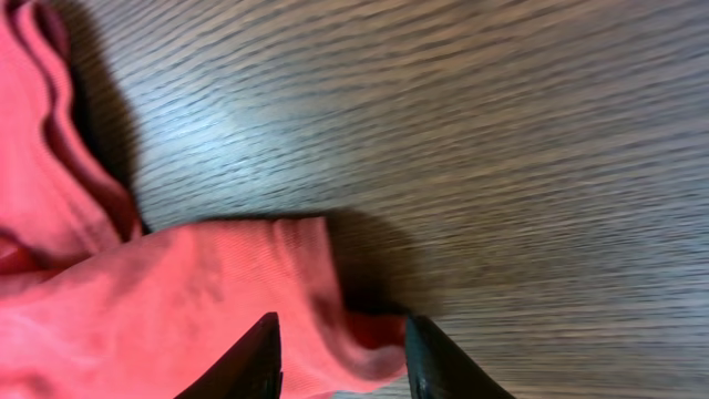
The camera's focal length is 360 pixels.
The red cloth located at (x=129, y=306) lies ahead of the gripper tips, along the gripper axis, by 1.5 in.
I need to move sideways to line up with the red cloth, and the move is 3.5 in left.
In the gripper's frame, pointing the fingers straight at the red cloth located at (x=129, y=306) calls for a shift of 3.5 in left and 1.0 in down.
